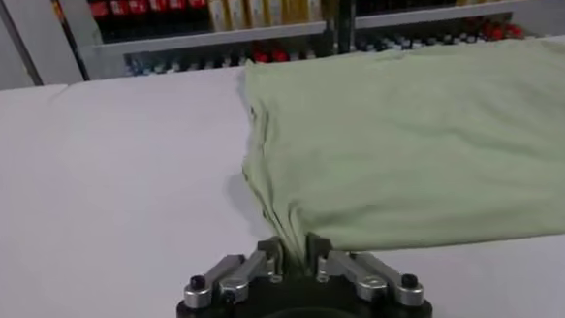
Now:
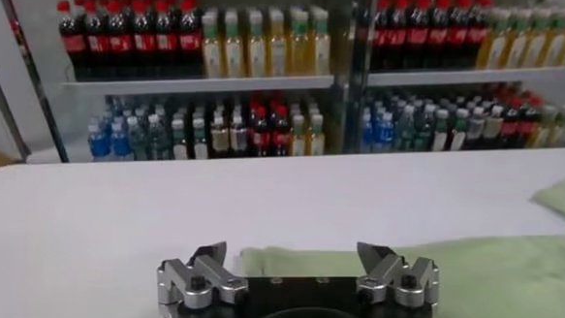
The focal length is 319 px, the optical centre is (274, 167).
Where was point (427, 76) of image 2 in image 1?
[411, 14]
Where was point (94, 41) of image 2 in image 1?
[115, 5]
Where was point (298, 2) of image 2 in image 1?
out of view
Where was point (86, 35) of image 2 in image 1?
[109, 0]
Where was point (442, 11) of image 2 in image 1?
out of view
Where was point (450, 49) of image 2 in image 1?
out of view
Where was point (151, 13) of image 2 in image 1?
out of view
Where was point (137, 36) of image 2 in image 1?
out of view
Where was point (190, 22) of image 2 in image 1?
out of view
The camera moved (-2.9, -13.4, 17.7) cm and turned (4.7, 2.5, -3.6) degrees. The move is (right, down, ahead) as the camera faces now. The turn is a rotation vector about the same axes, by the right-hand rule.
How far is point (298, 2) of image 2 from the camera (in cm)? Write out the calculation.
Match in image 1: out of view, so can't triangulate
Estimated depth ≈ 124.1 cm
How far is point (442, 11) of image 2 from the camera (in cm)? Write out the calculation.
Match in image 1: out of view, so can't triangulate
Estimated depth ≈ 105.0 cm
